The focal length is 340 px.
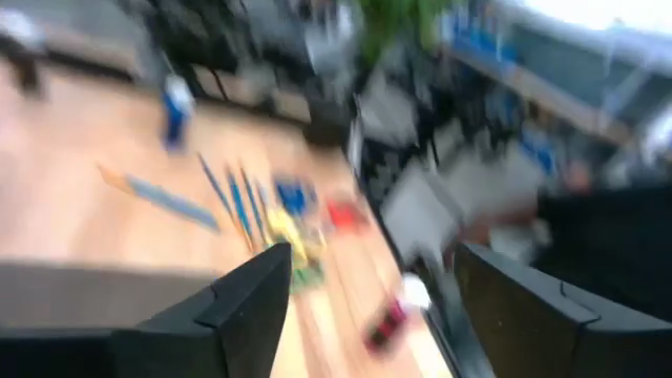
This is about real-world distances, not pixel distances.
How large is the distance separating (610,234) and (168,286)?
65.0 cm

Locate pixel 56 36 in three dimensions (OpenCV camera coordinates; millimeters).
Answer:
(-521, -288, 620)

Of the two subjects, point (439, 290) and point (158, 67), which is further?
point (158, 67)

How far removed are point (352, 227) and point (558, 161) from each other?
3160 mm

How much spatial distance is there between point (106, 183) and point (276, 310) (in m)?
0.433

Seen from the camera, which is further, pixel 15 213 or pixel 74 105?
pixel 74 105

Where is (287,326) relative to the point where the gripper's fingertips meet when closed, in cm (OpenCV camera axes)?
(-6.6, 12.7, 26.1)

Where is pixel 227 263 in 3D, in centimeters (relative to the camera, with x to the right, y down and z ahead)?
(-13.2, 8.4, 40.3)

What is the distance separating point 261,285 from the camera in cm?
7.8

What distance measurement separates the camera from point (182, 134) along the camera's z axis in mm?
548

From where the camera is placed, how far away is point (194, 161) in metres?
0.528

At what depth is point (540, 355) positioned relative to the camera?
6.7 cm

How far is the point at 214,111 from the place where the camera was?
67.9 cm

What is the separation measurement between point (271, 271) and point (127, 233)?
36.9 centimetres

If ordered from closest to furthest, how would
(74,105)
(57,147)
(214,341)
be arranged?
(214,341), (57,147), (74,105)

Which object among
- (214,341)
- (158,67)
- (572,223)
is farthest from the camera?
(158,67)

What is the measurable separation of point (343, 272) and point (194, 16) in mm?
431

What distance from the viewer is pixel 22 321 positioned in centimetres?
25.8

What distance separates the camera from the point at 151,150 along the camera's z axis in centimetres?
50.6

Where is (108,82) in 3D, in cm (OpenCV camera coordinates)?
(-41.2, -19.6, 60.2)

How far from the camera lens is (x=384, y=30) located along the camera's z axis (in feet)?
1.891

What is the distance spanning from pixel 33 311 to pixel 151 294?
8.0 centimetres

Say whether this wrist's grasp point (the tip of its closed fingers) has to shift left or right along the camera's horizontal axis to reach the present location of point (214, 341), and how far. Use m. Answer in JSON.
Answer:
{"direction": "left", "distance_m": 0.031}

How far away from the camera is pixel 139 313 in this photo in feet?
0.943

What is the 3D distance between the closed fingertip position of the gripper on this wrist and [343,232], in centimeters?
43.6

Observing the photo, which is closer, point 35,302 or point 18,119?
point 35,302

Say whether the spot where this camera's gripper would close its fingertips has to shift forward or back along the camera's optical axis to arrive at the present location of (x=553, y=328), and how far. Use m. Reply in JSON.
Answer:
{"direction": "back", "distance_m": 0.046}
